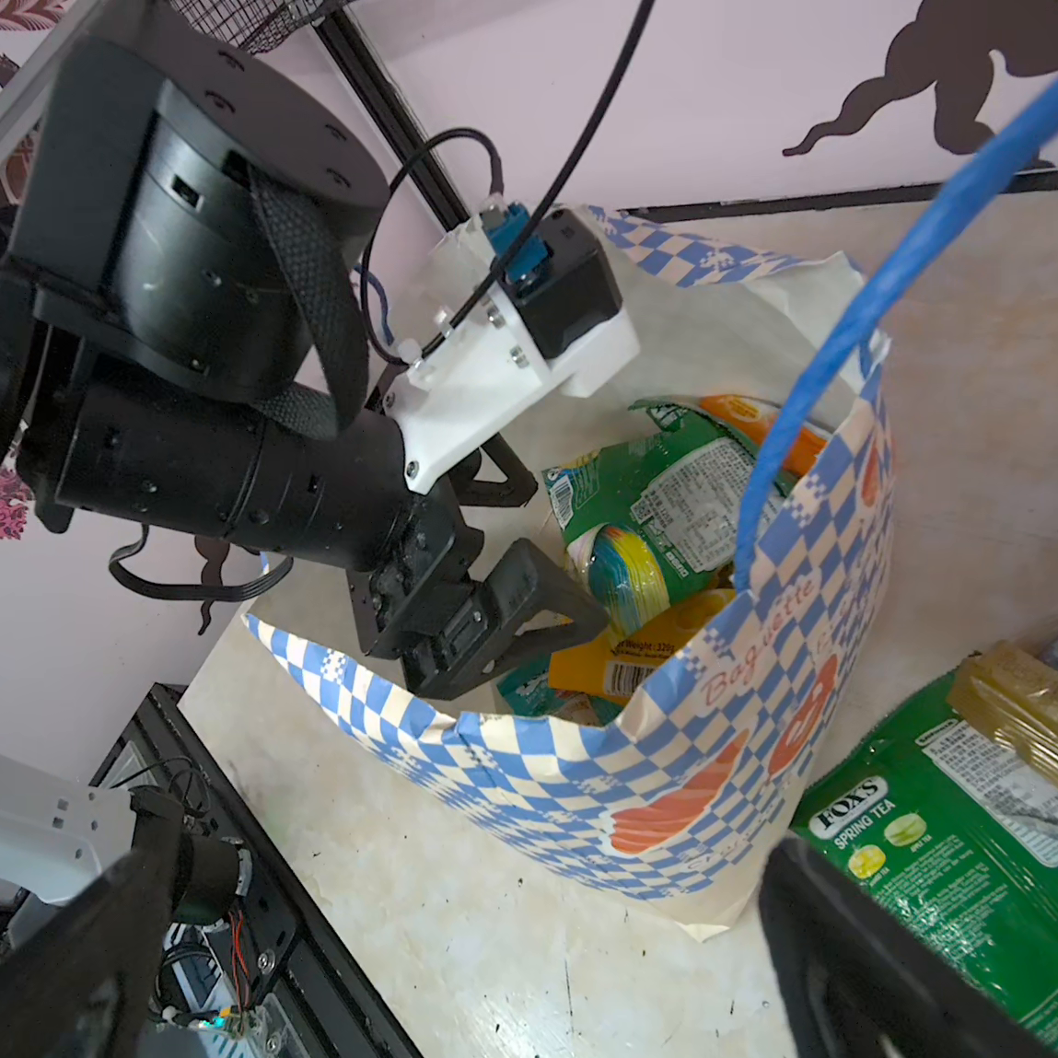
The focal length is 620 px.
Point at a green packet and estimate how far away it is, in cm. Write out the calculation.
Position in the image: (648, 496)
Edge pixels: (617, 444), (708, 587)
Span in pixels = √((708 - 617)² + (587 - 444)²) = 169 px
True span ≈ 10.2 cm
Depth = focal length · true span / span in pixels = 620 · 10.2 / 169 = 37.4 cm
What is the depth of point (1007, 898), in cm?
27.0
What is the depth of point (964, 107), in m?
0.479
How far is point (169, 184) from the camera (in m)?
0.137
